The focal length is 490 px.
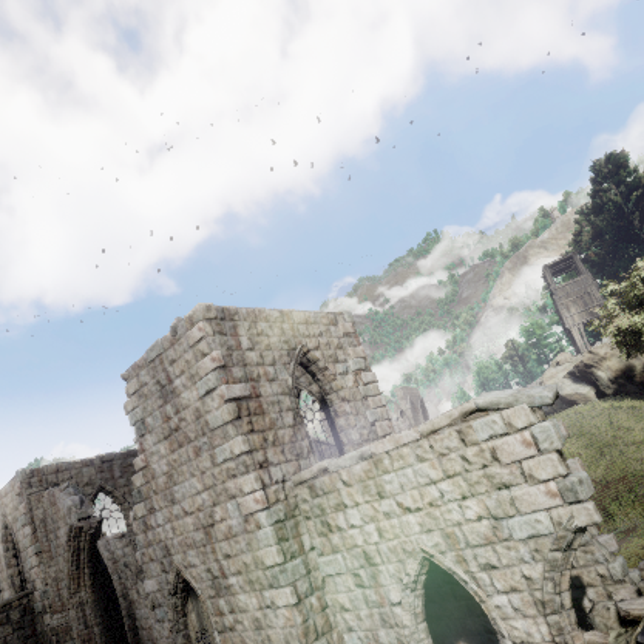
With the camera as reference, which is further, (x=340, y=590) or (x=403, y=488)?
(x=340, y=590)

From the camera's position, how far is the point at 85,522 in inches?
652

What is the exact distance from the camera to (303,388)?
1714 cm

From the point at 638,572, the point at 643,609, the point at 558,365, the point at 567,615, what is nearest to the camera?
the point at 567,615

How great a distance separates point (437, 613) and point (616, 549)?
4778 mm

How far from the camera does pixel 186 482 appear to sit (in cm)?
1219

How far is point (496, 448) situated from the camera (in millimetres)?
8214

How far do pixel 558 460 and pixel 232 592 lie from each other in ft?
25.9

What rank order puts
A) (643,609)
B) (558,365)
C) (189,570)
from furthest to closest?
1. (558,365)
2. (189,570)
3. (643,609)

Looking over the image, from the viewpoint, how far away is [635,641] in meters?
8.35

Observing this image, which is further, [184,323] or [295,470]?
[184,323]

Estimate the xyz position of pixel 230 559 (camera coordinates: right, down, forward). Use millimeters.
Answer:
(-2155, 5636, 11010)

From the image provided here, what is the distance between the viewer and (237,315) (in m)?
12.6

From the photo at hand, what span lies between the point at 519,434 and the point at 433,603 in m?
7.03

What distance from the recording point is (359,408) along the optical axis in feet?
47.3

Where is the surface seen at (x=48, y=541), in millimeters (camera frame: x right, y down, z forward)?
(-10569, 8541, 18012)

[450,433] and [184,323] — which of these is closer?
[450,433]

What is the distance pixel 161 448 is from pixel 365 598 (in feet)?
21.4

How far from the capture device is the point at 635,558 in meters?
11.5

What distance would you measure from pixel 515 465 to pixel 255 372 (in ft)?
21.1

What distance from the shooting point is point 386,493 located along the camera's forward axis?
9.64 m

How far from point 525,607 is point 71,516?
15361mm

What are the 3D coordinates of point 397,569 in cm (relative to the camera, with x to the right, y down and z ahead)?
(150, 498, 941)
